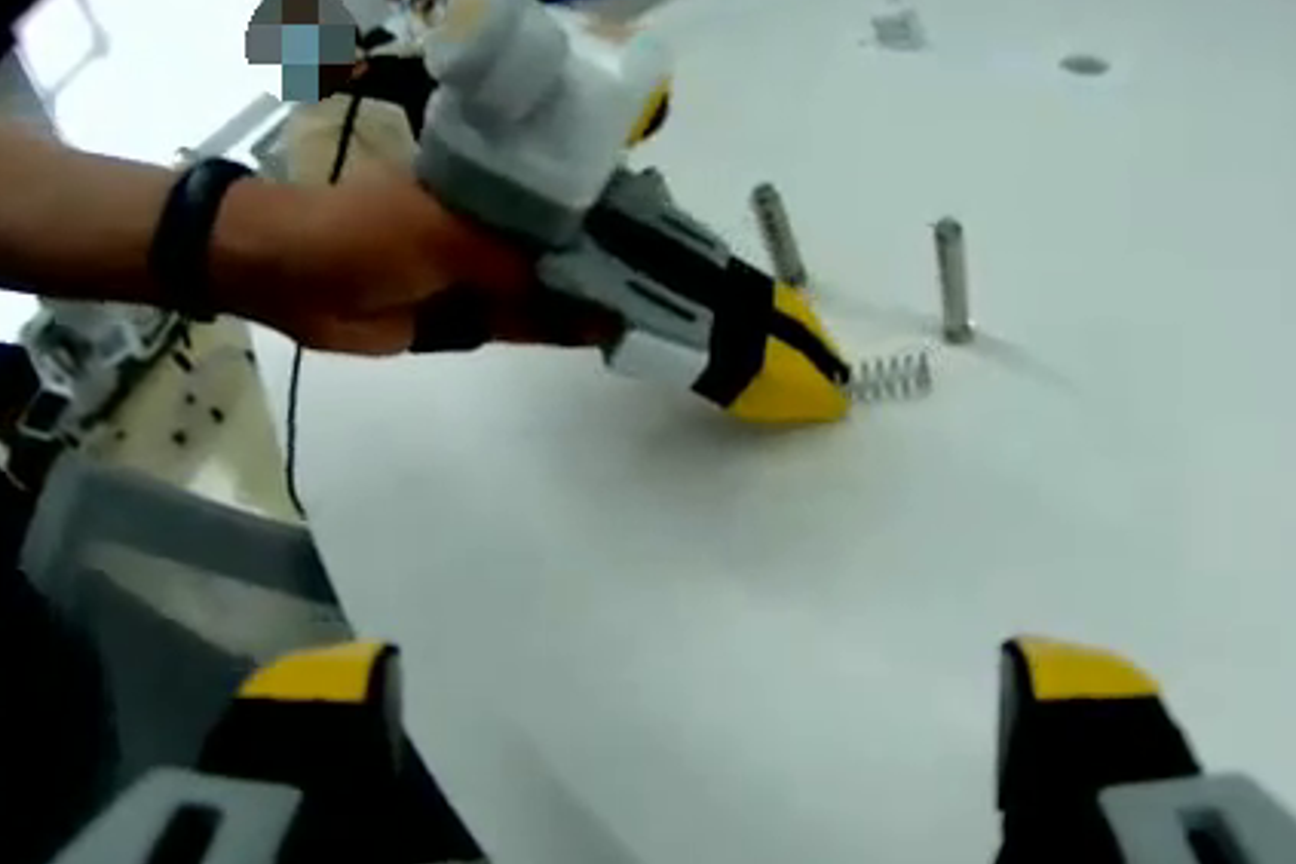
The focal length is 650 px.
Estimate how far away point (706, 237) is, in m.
0.258
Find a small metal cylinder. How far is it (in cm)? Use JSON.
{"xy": [948, 231], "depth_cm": 23.2}
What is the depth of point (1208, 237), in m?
0.250
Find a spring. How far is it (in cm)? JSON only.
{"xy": [886, 378], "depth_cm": 26.3}
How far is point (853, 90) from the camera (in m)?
0.471
